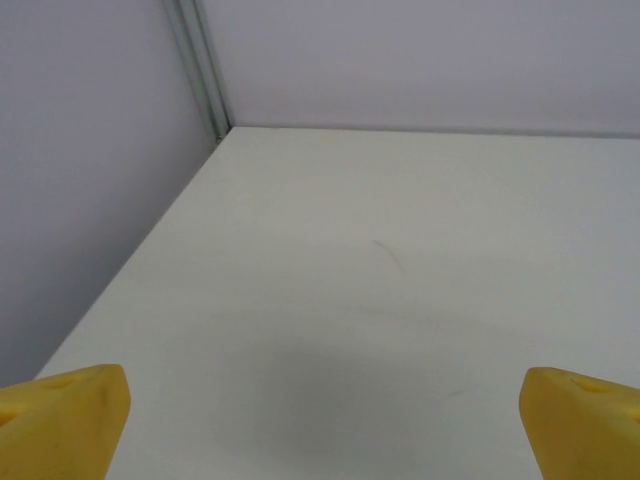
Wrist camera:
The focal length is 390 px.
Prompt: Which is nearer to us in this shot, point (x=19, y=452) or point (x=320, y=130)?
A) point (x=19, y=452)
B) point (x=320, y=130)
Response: A

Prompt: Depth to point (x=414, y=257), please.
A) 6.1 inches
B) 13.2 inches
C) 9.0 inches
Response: B

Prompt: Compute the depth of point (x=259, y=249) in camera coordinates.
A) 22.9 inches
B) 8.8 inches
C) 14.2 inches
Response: C

